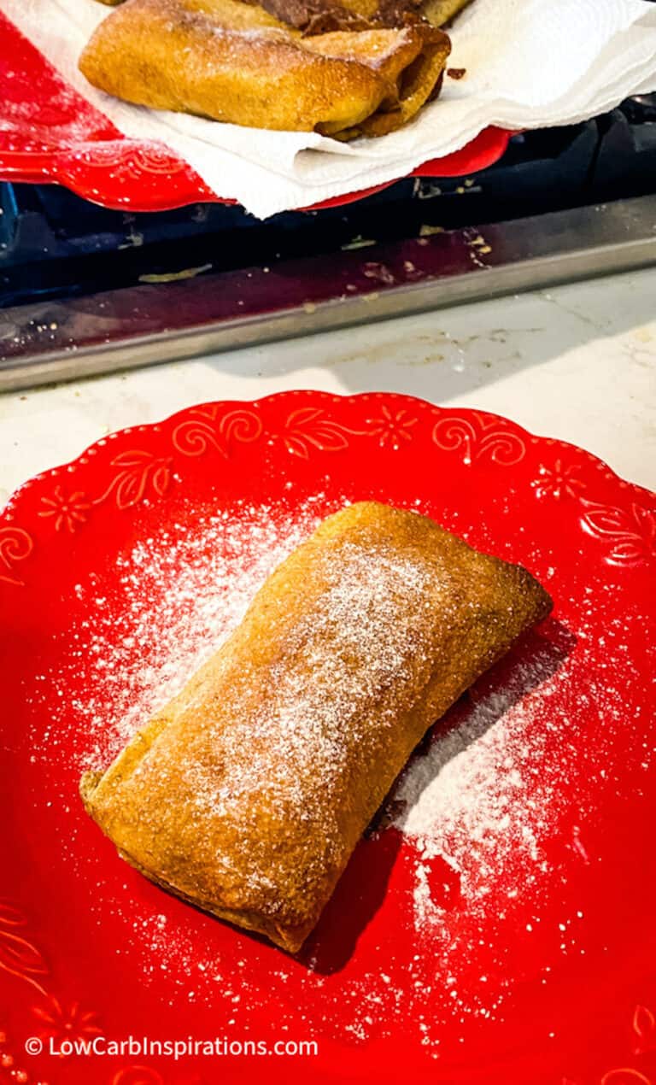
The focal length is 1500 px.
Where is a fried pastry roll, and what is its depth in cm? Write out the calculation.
Position in the image: (309, 718)
Endpoints: (160, 883), (462, 542)
Apparent size = sqrt((462 - 160)^2 + (883 - 542)^2) = 456 px
Real size: about 11.0 cm
Depth = focal length * real size / apparent size = 1500 * 11.0 / 456 = 36.2 cm
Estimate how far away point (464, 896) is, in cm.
35.9
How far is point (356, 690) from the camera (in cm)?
36.3
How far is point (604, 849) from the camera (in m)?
0.369
